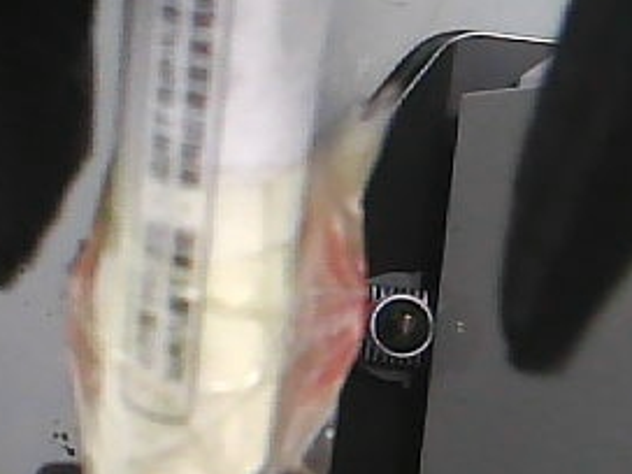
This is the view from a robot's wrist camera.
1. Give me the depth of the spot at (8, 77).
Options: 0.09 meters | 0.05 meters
0.09 meters
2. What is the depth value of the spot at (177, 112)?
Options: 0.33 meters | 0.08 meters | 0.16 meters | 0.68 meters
0.08 meters
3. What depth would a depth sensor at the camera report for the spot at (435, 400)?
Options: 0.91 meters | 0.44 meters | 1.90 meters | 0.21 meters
0.91 meters
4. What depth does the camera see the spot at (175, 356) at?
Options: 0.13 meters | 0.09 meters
0.09 meters
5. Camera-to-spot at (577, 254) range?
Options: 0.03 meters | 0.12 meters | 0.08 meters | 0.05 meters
0.08 meters
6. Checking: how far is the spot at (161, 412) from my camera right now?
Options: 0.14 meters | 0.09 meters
0.09 meters
